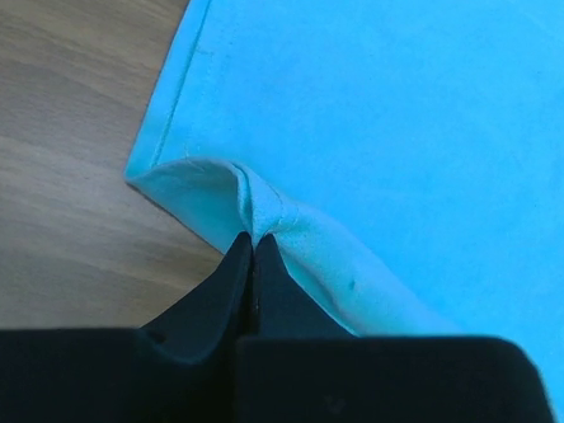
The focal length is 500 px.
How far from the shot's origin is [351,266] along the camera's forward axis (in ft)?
0.66

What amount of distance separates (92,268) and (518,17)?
26.2 centimetres

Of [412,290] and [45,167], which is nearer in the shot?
[45,167]

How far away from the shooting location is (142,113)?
220 mm

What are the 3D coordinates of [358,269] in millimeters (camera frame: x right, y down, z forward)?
(31, 24, 204)

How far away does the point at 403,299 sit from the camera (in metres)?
0.22

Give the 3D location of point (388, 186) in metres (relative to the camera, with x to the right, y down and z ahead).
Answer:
(0.053, -0.013, 0.248)

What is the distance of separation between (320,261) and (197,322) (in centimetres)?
11.5

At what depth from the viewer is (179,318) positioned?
8.6 cm

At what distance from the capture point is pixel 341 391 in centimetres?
3.1

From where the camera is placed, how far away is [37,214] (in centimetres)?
20.7

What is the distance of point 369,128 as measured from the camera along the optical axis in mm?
247

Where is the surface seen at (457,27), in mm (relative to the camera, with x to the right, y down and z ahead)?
(96, -100, 265)

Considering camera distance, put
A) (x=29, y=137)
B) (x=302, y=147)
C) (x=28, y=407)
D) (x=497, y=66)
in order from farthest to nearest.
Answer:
(x=497, y=66)
(x=302, y=147)
(x=29, y=137)
(x=28, y=407)

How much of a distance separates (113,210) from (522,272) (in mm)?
208

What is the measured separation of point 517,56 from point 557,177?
0.07 meters

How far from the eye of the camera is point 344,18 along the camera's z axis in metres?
0.25

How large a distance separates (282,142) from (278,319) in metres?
0.16

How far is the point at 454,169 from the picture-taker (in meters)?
0.26

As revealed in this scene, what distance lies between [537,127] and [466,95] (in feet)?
0.15

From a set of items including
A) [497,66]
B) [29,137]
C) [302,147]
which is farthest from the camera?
[497,66]

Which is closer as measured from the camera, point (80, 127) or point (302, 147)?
point (80, 127)
